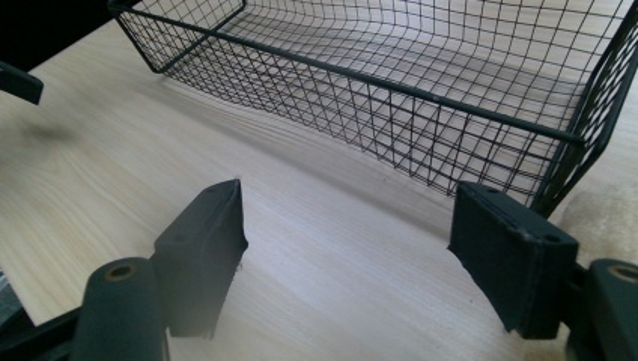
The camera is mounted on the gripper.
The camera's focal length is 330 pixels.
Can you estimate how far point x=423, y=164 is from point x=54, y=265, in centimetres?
26.5 cm
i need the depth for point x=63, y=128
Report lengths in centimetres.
33.0 cm
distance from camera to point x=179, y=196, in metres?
0.244 m
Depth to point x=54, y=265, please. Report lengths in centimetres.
22.9 cm
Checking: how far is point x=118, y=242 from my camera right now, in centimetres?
22.9 cm
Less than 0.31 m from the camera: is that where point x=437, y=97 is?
yes
